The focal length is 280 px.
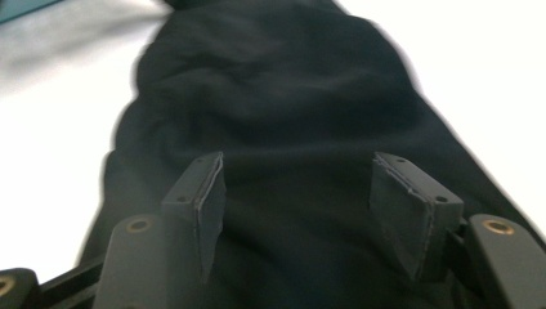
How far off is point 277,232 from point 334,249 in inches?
1.23

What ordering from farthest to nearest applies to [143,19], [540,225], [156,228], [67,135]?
[143,19] > [67,135] > [540,225] > [156,228]

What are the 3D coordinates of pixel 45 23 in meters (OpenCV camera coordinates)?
(-0.204, -0.117, 0.250)

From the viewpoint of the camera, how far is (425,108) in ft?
0.62

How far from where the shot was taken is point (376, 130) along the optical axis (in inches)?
7.44

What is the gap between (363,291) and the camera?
0.408ft

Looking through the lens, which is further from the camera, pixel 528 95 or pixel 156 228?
pixel 528 95

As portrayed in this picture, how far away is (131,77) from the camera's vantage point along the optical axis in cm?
21.1

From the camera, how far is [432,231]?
71 mm

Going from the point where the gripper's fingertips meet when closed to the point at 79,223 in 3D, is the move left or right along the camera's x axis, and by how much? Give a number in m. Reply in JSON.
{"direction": "left", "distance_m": 0.109}

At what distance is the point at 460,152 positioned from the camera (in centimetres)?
16.5

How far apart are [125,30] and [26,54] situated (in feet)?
0.26

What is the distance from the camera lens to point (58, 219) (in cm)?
14.6

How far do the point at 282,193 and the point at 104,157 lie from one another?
0.363ft

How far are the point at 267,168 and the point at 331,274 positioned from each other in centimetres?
7.3

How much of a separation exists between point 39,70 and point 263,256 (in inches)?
8.76

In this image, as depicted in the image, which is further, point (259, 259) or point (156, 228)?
point (259, 259)

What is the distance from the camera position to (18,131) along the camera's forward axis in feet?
0.59

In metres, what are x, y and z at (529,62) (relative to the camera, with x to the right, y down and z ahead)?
(0.191, -0.068, 0.207)

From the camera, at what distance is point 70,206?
14.9cm

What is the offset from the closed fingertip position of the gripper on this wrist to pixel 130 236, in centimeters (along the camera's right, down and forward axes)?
(-4.0, 1.1, -5.1)

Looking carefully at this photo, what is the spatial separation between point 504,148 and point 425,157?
4.3cm

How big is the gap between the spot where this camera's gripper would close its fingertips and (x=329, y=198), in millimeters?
62

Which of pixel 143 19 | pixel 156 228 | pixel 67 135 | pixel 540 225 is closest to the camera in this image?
pixel 156 228

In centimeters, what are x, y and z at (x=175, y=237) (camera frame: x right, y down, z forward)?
(-2.1, 1.8, 6.1)

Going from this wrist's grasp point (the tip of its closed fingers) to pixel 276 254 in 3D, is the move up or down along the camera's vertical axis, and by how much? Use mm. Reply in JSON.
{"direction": "down", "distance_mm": 45}

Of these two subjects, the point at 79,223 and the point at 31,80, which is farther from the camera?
the point at 31,80
